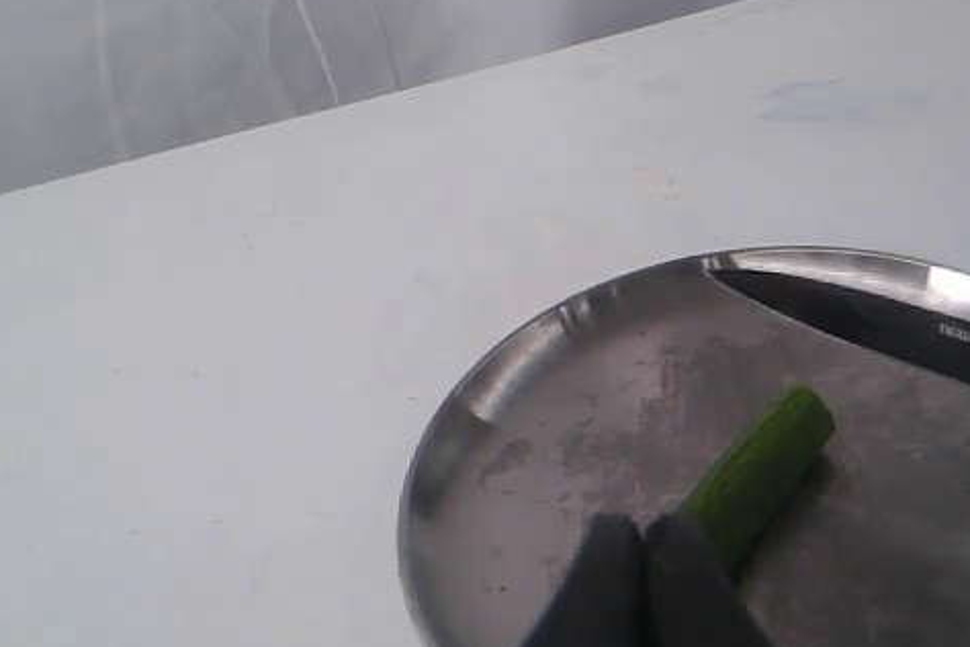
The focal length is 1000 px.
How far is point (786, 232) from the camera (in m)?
0.482
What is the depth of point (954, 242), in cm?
45.6
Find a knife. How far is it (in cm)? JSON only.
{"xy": [960, 340], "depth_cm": 32.0}
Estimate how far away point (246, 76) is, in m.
0.708
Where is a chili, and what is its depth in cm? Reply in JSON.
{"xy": [760, 471], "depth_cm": 32.0}
